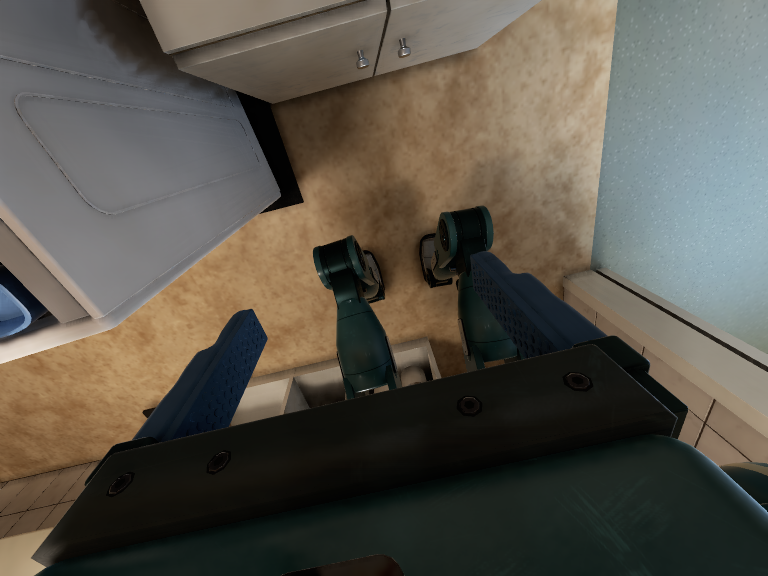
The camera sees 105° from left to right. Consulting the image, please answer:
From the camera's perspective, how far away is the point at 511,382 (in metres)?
0.06

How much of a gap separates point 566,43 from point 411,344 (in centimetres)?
112.2

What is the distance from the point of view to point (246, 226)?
1.03 m

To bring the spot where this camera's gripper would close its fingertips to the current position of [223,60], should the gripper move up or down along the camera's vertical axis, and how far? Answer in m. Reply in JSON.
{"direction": "up", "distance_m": 0.324}

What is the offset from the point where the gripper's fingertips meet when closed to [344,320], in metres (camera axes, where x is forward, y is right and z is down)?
(0.468, -0.072, 0.062)

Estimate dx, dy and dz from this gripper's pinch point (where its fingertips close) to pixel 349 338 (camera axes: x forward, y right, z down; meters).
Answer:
(0.453, -0.060, 0.097)

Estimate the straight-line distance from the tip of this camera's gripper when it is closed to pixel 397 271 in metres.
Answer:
1.01

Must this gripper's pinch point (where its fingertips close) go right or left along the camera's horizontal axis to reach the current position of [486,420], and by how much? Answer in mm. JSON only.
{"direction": "right", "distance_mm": 28}

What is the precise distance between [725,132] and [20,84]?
170.2 centimetres

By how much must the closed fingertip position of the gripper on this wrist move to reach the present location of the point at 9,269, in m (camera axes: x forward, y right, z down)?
(0.116, -0.327, -0.022)

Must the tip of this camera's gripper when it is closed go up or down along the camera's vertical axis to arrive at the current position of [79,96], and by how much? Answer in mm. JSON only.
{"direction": "up", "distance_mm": 225}

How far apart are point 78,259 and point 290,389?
1034 millimetres

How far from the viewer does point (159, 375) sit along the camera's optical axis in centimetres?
129.8

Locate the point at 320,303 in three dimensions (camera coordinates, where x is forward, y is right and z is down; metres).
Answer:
(1.194, -0.255, 0.062)

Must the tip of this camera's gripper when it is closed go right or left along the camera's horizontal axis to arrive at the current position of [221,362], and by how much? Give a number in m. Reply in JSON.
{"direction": "left", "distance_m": 0.053}

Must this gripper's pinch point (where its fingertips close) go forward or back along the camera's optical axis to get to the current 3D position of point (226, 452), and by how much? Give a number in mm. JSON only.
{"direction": "back", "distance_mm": 92}

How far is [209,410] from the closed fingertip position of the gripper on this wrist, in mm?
80

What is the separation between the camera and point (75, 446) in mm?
1456

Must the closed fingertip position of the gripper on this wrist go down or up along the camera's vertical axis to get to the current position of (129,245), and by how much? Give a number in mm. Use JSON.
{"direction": "up", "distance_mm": 55}

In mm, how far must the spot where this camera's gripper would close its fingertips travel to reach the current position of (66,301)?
324
